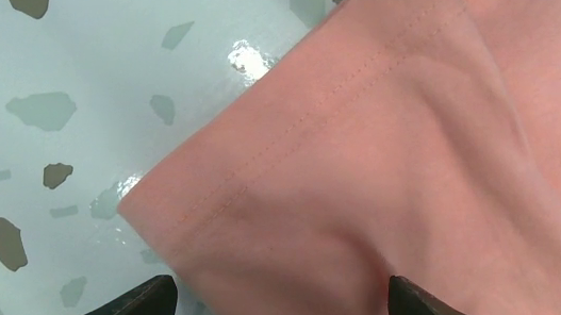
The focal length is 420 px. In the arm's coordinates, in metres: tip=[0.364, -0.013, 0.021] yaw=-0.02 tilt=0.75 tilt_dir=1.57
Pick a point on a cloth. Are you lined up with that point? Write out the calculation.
Cloth: at (441, 139)
Where the gripper would land if lowered straight down: (281, 280)
Error right in the image ≈ 0.058 m
Error up in the image ≈ 0.052 m
Image right, in the arm's axes = (cos(yaw), sin(yaw)) = (cos(-0.02), sin(-0.02)) = (1.000, -0.020)
Image up, in the arm's axes = (-sin(yaw), cos(yaw)) = (0.020, 1.000)
Move = error right × image right + error up × image up = 0.058 × (1.000, -0.020) + 0.052 × (0.020, 1.000) = (0.059, 0.051) m
New position = tip + move = (0.364, -0.013) + (0.059, 0.051) = (0.423, 0.038) m
Length of the move = √(0.059² + 0.051²) = 0.078 m
Lined up (within 0.02 m)? 0.078 ≥ 0.02, so no
